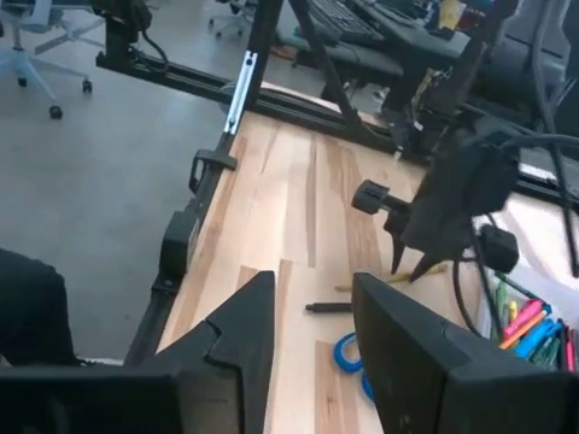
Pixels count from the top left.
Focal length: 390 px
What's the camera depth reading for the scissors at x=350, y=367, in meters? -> 0.364
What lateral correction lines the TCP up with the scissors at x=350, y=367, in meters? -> 0.057 to the right
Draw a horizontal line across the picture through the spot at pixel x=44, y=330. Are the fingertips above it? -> yes
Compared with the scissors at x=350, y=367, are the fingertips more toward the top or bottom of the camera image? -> top
